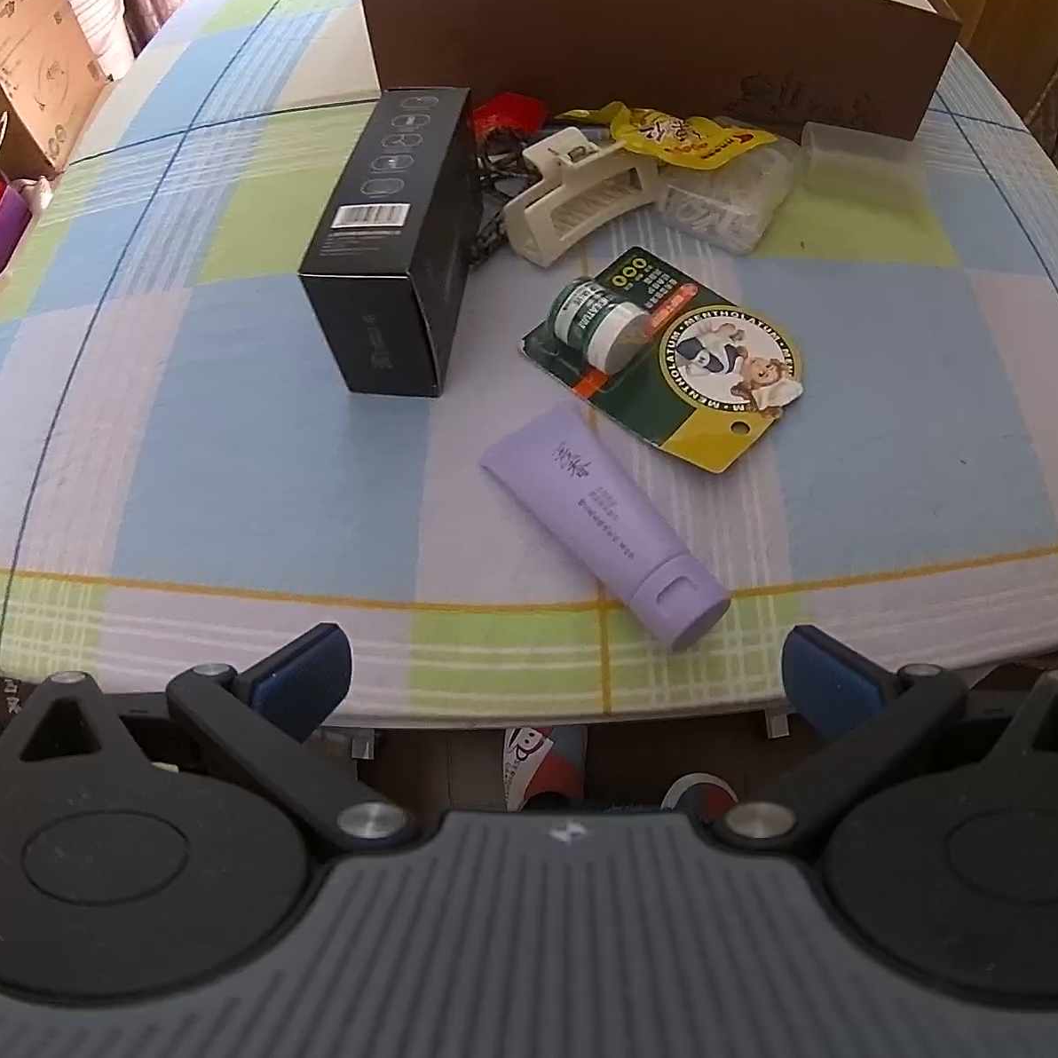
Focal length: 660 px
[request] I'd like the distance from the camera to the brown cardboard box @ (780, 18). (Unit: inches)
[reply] 11.2in.
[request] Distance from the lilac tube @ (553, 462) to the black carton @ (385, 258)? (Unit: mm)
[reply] 99mm.
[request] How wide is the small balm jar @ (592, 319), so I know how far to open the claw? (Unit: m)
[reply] 0.029m.
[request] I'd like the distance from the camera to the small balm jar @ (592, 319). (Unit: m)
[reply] 0.267m.
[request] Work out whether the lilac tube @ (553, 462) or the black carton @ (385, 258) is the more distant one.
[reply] The lilac tube.
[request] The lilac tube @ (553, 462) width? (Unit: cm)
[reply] 3.4cm.
